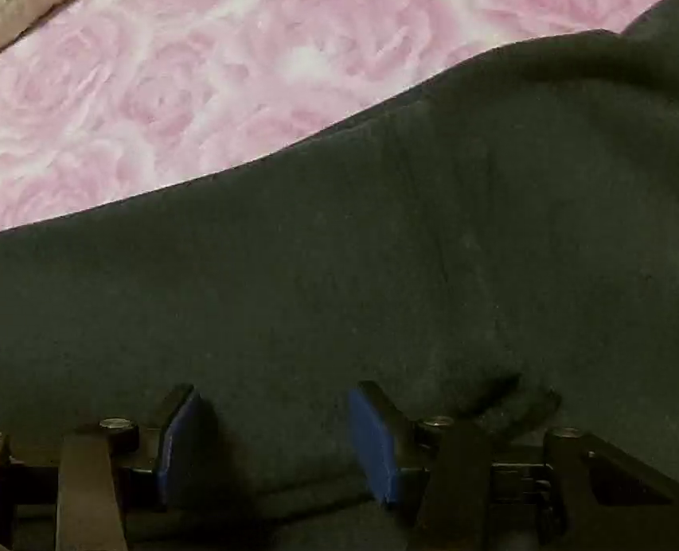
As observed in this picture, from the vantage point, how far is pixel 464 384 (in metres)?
0.141

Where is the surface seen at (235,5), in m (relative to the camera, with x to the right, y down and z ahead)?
(-0.054, -0.147, 0.305)

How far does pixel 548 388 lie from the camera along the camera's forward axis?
0.448ft

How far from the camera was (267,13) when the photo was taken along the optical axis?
0.291m

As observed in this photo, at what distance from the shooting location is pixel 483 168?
0.163 metres

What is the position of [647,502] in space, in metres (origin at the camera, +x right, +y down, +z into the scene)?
(0.043, 0.031, 0.072)

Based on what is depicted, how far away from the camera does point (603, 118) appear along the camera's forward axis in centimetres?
15.8

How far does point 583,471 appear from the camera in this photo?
3.12 inches

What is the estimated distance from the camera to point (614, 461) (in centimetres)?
8.2

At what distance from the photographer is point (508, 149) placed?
0.535 ft

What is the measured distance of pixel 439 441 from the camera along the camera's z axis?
0.095 m

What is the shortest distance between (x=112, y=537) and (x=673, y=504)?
0.228 ft

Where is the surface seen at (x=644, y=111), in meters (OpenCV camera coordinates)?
(0.089, -0.045, 0.155)
